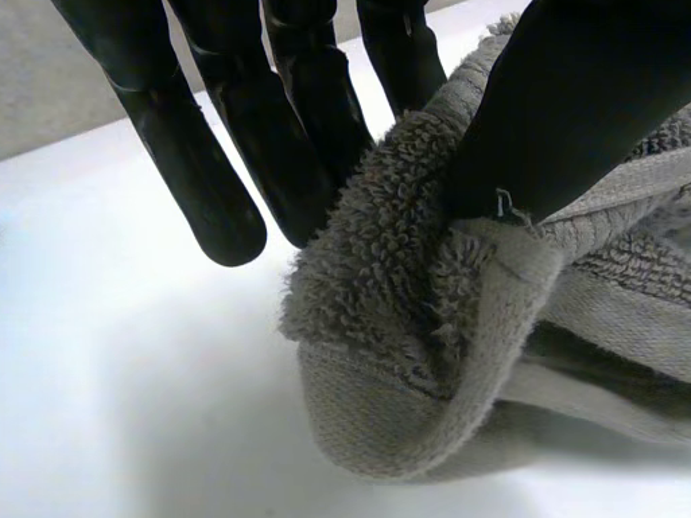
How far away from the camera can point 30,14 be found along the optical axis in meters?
0.548

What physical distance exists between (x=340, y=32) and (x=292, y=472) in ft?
2.232

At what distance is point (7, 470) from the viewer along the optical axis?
19.9 centimetres

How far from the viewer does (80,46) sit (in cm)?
58.2

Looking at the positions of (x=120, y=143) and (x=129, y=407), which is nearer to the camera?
(x=129, y=407)

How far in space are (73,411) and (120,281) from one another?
0.092 metres

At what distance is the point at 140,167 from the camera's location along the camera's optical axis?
446 millimetres

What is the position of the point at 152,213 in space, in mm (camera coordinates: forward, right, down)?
(362, -129, -31)

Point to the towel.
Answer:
[481, 316]

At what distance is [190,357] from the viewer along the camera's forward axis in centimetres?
23.1

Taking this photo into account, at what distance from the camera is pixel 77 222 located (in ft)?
1.235

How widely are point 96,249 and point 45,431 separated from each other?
14.8cm

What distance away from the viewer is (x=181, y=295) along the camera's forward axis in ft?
0.892

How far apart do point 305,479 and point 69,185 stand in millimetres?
377

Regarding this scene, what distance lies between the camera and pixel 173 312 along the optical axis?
261mm

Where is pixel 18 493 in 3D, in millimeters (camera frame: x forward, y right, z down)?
(190, -114, 82)

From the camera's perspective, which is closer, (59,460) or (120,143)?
(59,460)
